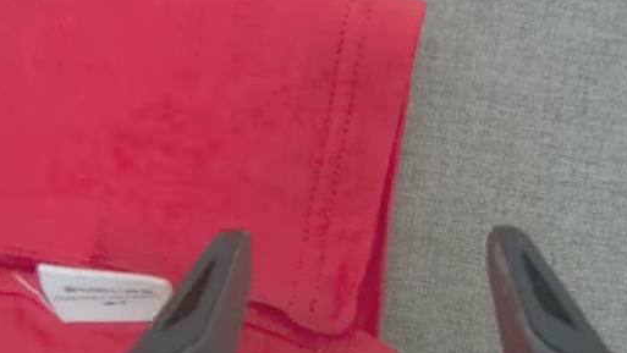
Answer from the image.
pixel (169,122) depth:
16 centimeters.
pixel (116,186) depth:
16 centimeters.
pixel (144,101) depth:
17 centimeters.
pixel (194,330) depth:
9 centimeters.
